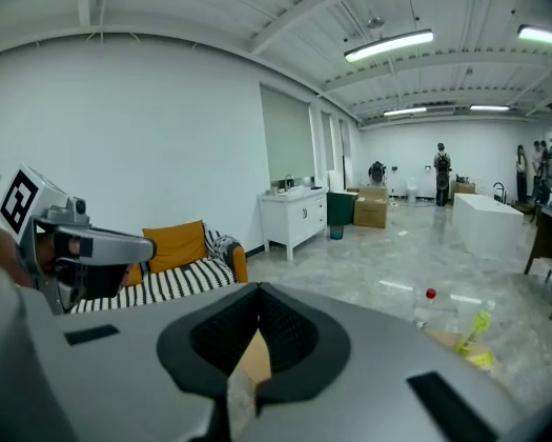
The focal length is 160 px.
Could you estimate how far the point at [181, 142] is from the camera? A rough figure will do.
around 1.3 m
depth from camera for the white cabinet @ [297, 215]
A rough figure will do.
around 1.9 m
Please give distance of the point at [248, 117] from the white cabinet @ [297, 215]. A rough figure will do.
around 1.4 m
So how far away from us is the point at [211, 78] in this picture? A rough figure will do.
around 1.3 m
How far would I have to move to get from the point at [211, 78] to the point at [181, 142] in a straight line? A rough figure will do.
around 0.9 m
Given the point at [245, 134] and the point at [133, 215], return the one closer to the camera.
the point at [133, 215]
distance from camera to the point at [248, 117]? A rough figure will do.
around 1.8 m
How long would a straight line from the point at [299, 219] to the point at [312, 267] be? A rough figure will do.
around 0.6 m
